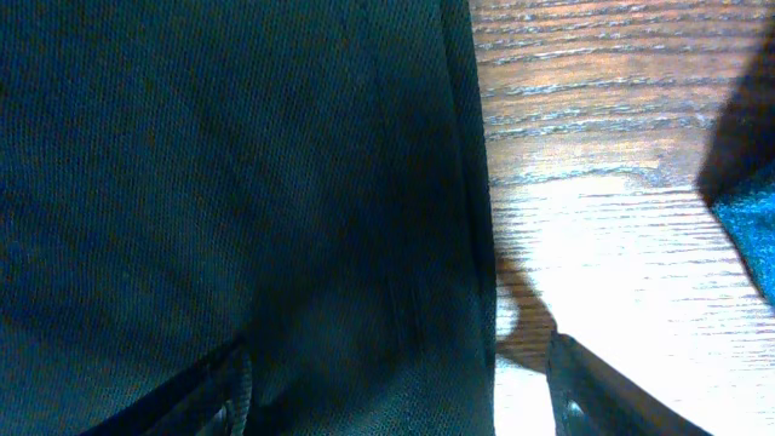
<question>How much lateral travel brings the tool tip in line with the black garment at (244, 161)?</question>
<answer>3.0 cm left to line up with the black garment at (244, 161).</answer>
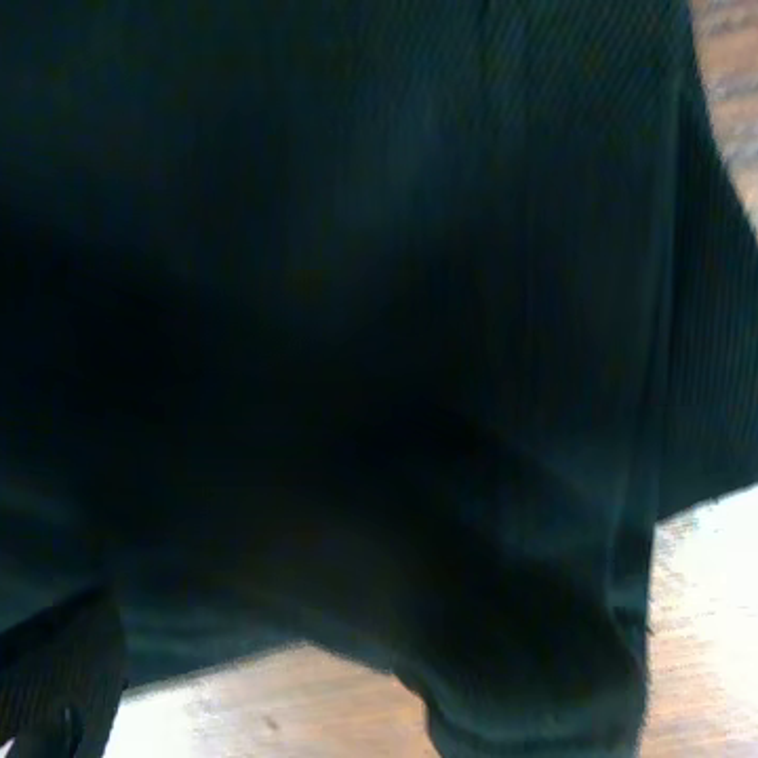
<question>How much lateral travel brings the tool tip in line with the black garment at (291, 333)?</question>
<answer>2.5 cm left to line up with the black garment at (291, 333).</answer>
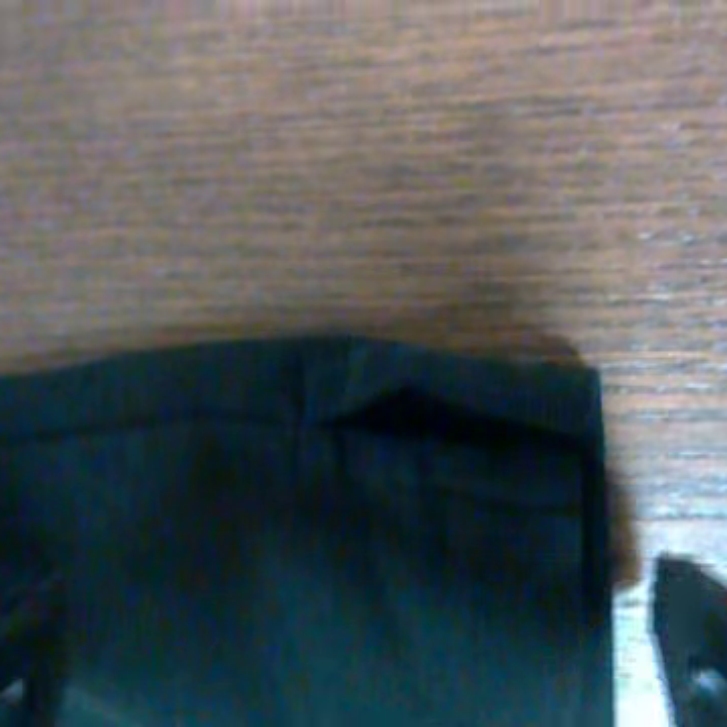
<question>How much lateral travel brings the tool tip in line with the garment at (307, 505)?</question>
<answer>0.5 cm left to line up with the garment at (307, 505).</answer>
